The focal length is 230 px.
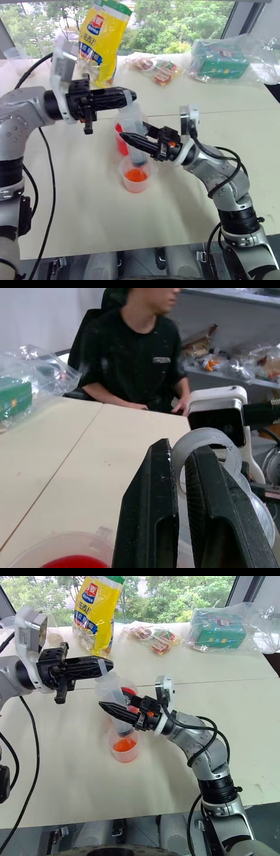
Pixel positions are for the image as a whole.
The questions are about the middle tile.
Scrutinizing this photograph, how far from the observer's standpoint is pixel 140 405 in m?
0.96

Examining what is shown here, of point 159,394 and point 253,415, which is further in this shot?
point 159,394

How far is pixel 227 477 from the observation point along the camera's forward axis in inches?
2.81

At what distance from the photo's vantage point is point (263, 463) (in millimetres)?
250

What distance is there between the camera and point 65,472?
40.2 cm

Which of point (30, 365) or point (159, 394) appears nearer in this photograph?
point (30, 365)

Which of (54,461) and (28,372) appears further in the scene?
(28,372)

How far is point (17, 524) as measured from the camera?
0.31 meters

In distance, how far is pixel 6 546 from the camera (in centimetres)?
27.6

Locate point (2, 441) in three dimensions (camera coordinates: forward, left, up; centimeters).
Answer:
(46.5, 27.1, -2.7)

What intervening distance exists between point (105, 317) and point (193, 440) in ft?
2.97

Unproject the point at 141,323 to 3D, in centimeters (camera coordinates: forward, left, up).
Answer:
(88.4, -0.6, 40.3)

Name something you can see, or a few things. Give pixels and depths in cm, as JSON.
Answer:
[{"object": "person", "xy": [133, 358], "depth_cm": 91.9}]

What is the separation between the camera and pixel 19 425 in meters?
0.52

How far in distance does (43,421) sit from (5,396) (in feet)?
0.30

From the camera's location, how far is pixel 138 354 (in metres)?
0.92

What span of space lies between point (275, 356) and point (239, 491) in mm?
1644

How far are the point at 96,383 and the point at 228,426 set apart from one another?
0.82 metres
